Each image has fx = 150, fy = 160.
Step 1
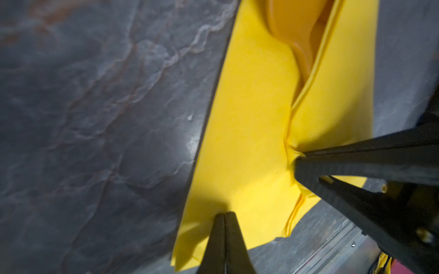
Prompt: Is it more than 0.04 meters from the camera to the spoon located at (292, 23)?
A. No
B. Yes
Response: B.

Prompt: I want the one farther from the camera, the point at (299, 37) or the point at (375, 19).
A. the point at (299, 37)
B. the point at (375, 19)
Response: B.

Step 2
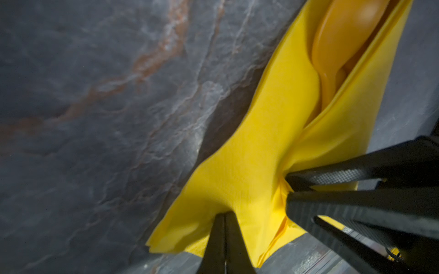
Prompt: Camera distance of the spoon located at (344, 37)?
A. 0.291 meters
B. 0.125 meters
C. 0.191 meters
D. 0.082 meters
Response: D.

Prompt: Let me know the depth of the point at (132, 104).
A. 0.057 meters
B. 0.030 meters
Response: A.

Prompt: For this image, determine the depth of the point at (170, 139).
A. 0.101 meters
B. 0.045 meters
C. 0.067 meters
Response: C.

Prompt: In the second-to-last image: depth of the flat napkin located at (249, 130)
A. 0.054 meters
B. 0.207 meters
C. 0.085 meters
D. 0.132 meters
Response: C.

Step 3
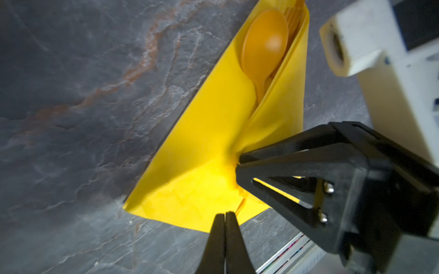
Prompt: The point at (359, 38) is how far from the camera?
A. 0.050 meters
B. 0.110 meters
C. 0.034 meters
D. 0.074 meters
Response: D.

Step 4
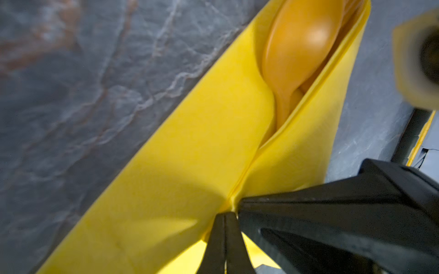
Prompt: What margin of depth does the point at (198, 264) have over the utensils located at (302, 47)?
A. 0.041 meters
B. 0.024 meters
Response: B.

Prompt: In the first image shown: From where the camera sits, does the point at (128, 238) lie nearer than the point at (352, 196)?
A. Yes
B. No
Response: A.

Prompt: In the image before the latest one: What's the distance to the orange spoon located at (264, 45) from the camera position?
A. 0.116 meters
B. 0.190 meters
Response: A.

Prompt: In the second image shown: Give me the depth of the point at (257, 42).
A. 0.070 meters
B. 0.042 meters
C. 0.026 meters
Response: A.

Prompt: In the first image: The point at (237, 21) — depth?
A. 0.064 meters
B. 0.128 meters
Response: A.

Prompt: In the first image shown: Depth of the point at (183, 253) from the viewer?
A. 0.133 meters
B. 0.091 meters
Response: B.

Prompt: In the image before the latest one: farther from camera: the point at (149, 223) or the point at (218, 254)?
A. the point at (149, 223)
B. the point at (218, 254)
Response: A.

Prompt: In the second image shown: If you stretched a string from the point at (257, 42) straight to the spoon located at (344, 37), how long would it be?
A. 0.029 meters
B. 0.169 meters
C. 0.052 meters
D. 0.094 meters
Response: C.

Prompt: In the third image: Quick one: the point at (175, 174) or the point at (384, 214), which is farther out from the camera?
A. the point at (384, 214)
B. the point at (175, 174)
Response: B.

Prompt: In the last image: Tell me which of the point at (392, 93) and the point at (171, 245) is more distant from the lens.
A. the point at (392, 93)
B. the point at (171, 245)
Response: A.

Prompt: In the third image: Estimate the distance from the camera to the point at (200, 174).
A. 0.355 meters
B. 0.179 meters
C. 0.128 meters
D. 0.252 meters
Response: C.

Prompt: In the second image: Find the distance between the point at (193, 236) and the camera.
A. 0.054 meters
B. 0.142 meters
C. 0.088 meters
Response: C.

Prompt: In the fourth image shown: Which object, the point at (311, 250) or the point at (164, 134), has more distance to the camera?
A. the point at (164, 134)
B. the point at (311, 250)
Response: B.

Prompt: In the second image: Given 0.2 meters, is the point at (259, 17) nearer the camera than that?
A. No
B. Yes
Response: B.

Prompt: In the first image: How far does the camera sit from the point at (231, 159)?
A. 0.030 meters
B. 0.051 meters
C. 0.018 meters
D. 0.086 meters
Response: D.

